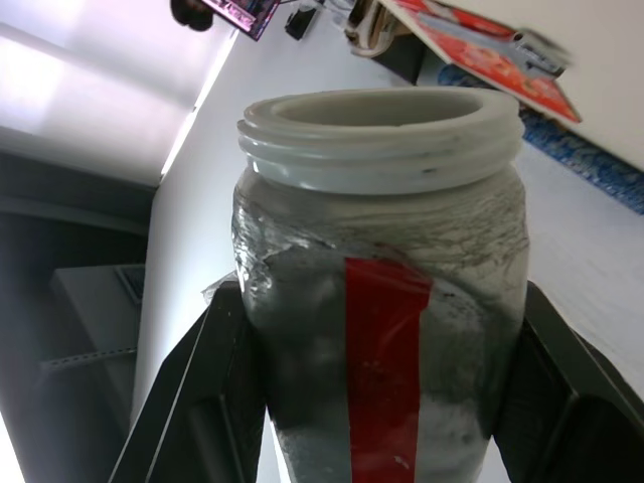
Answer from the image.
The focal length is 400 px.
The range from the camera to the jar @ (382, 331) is 59 mm.
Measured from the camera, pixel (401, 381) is 62 mm away.
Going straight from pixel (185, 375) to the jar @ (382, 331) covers 31 mm.
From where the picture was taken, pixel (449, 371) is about 62 mm away.
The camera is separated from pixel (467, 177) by 56 mm.
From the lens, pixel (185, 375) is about 62 mm away.
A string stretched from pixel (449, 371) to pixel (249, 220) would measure 39 mm.
